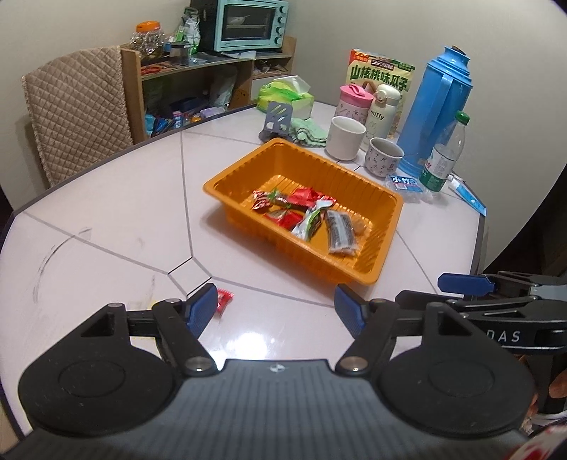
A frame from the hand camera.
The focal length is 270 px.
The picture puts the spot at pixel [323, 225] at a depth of 446 mm.
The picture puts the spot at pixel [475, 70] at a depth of 725 mm.
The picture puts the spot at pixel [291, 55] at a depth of 1279 mm.
